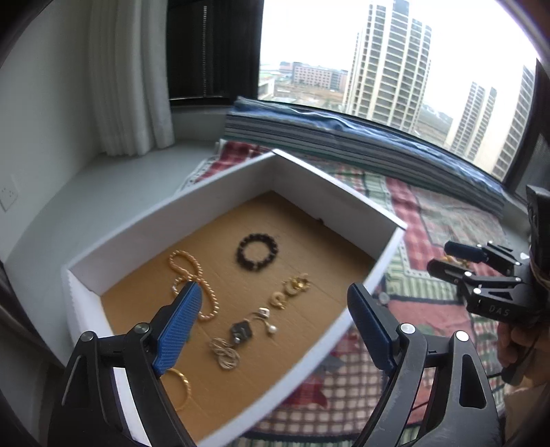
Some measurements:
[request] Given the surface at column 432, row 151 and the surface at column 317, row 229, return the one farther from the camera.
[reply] the surface at column 432, row 151
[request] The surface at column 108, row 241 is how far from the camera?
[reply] 25.2 cm
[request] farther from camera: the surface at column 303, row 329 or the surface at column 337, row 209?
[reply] the surface at column 337, row 209
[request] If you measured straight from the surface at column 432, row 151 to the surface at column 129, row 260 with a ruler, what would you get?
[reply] 90.6 cm
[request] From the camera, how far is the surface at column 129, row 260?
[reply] 30.5 cm
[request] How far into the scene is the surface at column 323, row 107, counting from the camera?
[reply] 68.8 cm
